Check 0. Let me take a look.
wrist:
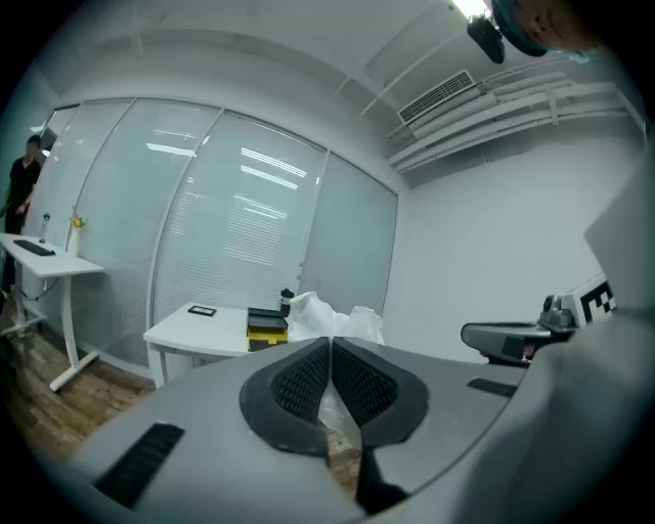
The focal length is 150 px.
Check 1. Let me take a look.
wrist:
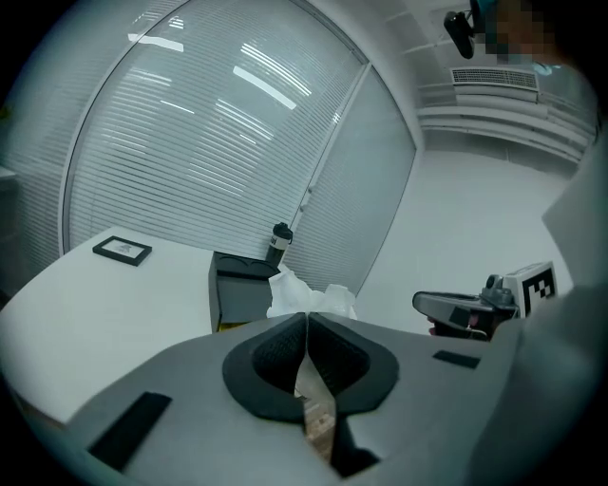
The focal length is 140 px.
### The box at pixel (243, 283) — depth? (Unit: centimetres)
Its depth is about 32 centimeters.

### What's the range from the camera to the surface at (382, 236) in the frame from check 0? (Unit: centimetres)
Roughly 166 centimeters.

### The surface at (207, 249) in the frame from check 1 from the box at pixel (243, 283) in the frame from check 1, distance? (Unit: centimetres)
Roughly 34 centimeters in a straight line.

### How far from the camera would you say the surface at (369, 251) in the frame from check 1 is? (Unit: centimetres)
The surface at (369, 251) in the frame from check 1 sits about 123 centimeters away.

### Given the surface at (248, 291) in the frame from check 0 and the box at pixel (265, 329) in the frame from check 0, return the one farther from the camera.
The surface at (248, 291) in the frame from check 0 is more distant.

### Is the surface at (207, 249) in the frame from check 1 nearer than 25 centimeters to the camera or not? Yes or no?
no

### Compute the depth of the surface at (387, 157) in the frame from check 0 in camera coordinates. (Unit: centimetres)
It's roughly 176 centimeters from the lens.

